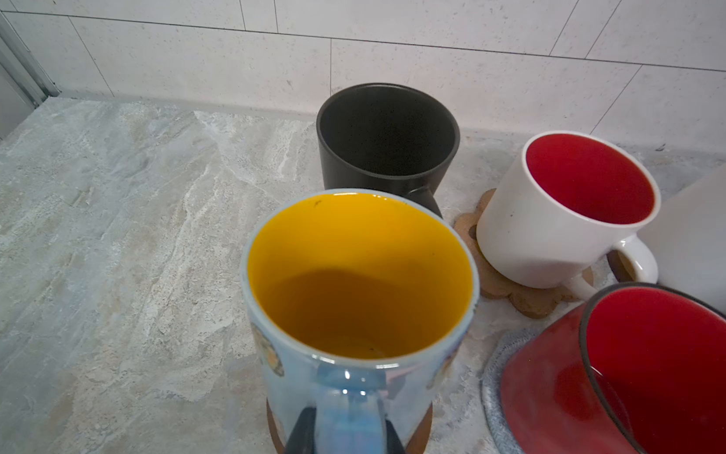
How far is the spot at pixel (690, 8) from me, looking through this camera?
32.5 centimeters from the camera.
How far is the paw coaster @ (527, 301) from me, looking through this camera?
24.7 centimeters from the camera.
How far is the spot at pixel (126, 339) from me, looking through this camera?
20.1 centimeters from the camera.
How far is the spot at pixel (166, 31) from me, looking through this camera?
34.8 centimeters from the camera.
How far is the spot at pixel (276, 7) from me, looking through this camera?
33.0 centimeters from the camera.
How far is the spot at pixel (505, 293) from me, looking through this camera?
24.9 centimeters from the camera.
